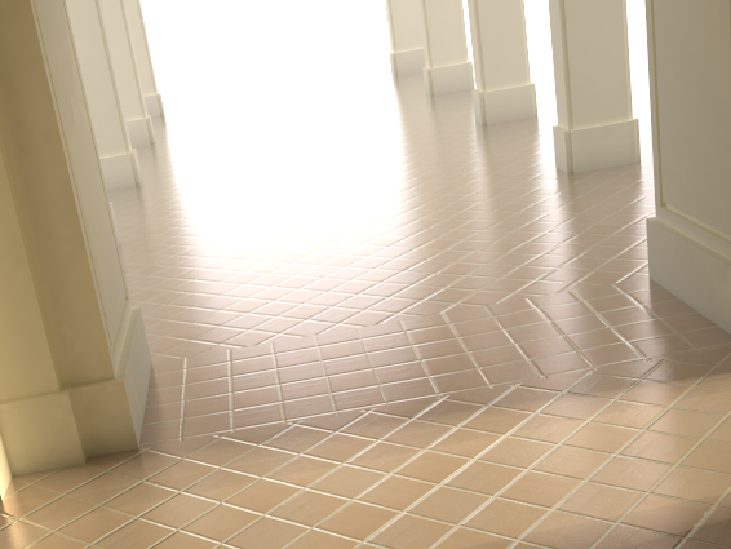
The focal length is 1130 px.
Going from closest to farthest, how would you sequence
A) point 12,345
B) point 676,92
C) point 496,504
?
point 496,504, point 12,345, point 676,92

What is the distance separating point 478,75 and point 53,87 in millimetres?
10048

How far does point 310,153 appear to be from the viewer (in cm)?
1532

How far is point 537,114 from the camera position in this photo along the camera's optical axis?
15551 millimetres

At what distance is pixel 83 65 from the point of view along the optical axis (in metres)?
14.5

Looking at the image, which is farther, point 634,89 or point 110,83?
point 634,89

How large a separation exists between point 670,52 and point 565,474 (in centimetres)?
310

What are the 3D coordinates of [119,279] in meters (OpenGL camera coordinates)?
(-1.58, -0.03, -7.19)

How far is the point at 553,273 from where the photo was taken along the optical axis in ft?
27.8

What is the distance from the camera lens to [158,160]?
16.7m

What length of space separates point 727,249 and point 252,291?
12.6 ft

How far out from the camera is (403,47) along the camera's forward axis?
74.2ft

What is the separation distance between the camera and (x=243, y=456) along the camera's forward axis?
6.01m

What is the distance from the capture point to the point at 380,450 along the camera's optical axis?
586cm

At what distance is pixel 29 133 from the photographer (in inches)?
230

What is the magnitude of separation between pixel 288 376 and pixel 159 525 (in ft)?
6.31

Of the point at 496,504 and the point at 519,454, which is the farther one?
the point at 519,454

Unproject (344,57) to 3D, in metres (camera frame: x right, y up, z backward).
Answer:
(-0.55, 5.30, -28.41)

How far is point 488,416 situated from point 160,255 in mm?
5526

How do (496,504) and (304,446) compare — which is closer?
(496,504)

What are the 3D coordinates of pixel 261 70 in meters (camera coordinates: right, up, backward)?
(-2.61, 5.06, -28.59)

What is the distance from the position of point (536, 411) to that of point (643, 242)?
3.24 metres

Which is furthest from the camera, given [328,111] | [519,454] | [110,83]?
[328,111]
